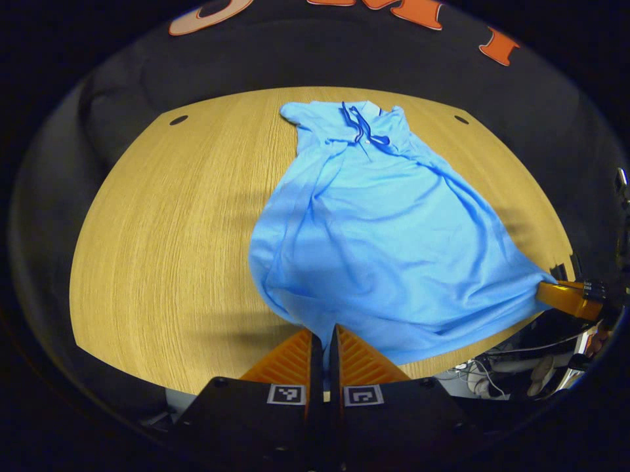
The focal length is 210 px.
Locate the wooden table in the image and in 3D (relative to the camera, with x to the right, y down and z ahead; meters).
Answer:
(168, 223), at (-0.196, -0.020, 0.230)

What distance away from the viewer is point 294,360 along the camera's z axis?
94 mm

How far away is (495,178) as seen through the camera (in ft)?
0.997

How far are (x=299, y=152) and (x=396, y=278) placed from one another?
23.3cm

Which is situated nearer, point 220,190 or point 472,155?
point 220,190

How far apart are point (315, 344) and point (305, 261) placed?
0.103m

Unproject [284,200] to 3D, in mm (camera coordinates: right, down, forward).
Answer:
(-35, -46, 234)

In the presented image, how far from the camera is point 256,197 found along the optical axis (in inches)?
9.98

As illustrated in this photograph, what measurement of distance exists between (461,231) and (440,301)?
0.388 ft

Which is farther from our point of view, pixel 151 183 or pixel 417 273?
pixel 151 183

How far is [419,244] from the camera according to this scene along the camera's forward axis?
220mm

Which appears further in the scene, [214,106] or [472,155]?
[214,106]

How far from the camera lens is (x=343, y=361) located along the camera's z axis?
0.095 m

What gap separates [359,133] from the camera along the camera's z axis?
0.314 m

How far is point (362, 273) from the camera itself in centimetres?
19.6

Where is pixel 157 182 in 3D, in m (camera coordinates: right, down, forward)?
(-0.265, -0.103, 0.270)

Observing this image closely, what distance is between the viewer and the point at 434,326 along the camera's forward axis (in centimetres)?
16.6

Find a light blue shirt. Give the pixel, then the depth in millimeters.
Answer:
(384, 236), 224 millimeters

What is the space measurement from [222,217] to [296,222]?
0.311 ft
